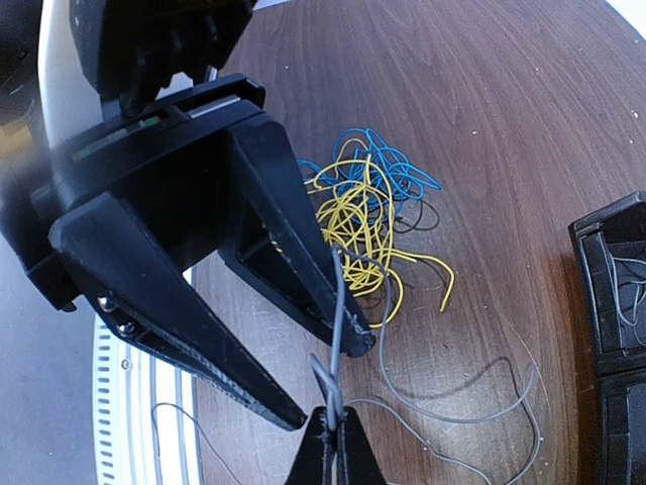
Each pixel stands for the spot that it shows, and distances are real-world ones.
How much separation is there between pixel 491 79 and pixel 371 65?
5.61 inches

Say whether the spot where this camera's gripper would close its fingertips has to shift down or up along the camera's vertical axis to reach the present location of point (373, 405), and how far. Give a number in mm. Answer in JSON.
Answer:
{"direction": "down", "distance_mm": 67}

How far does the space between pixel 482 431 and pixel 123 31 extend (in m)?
0.285

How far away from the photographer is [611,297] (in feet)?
0.607

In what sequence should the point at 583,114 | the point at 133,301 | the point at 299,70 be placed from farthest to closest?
the point at 299,70 > the point at 583,114 > the point at 133,301

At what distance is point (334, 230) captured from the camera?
265mm

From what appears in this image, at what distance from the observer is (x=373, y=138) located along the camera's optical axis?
0.323 m

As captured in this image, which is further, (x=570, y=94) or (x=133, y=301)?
(x=570, y=94)

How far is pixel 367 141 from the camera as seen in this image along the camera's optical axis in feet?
1.063

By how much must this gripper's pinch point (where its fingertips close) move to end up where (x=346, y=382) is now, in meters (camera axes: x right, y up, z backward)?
(0.012, -0.052, -0.151)

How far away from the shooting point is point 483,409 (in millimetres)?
214

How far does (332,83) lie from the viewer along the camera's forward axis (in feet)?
1.213

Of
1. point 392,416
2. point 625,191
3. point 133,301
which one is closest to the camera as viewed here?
point 133,301

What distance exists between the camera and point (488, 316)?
9.49 inches

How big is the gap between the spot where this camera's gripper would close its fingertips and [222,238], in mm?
80

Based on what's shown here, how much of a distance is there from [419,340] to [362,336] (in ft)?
0.533

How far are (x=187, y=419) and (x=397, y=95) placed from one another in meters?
0.379

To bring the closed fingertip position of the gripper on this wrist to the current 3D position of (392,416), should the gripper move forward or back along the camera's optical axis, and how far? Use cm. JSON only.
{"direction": "forward", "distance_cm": 13.4}

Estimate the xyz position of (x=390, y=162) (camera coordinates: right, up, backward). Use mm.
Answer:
(57, 71, -304)

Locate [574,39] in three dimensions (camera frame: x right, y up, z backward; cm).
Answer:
(35.6, 28.9, -34.4)

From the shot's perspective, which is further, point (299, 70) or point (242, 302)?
point (299, 70)

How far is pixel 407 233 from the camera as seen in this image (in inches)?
11.05

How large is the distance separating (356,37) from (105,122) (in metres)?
0.408

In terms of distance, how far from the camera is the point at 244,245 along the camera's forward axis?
127 millimetres

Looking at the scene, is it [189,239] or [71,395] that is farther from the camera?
[71,395]

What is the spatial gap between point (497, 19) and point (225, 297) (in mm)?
503

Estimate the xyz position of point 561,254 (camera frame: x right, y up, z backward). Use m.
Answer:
(0.200, -0.012, -0.246)
